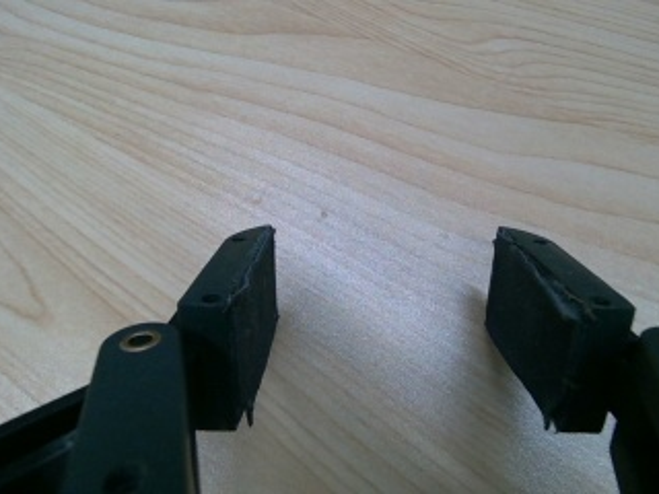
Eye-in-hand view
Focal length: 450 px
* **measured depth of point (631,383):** 2.4 inches.
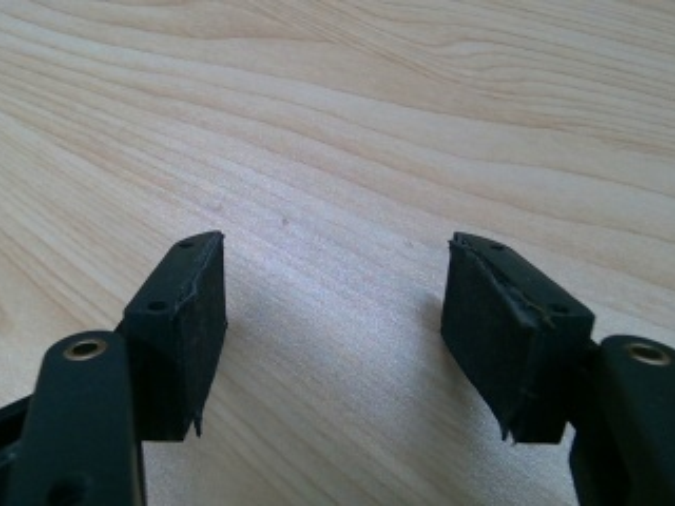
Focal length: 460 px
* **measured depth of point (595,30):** 6.6 inches.
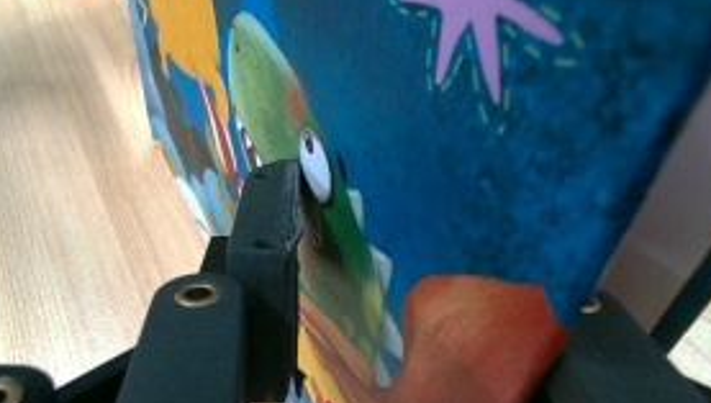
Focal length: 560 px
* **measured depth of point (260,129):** 4.7 inches.
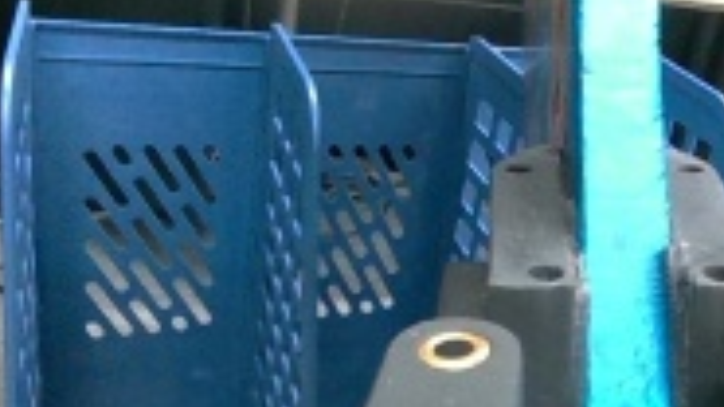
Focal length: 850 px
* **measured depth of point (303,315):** 11.2 inches.
